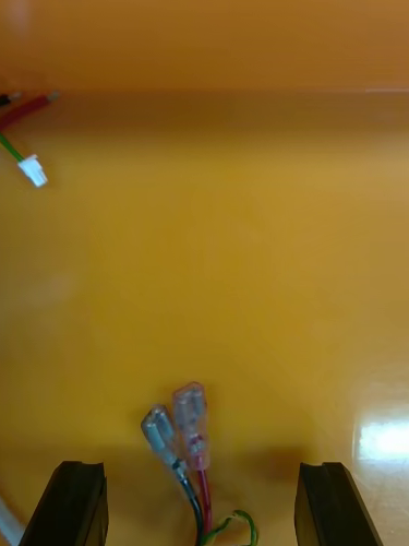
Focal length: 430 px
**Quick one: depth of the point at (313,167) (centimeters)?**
8.9 centimeters

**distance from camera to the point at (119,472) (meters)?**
0.111 meters

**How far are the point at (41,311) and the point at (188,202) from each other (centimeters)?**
4.2 centimeters

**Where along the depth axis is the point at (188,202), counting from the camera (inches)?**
3.6 inches

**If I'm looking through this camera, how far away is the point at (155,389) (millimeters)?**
104 millimeters

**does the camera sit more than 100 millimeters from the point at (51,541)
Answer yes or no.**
No

